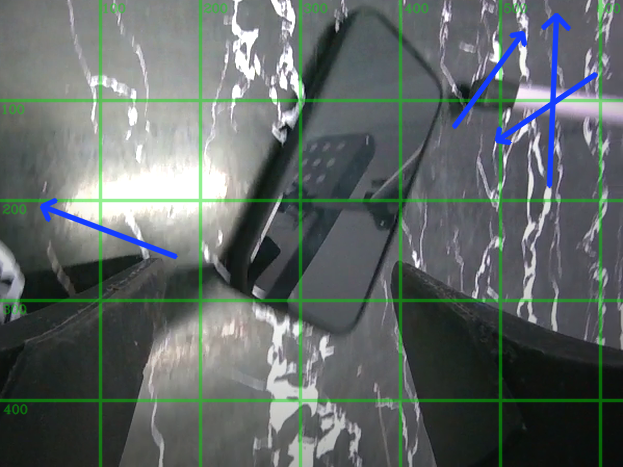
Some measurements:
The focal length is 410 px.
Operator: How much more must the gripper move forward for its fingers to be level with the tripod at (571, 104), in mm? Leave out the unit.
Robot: 112
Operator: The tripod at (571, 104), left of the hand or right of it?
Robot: right
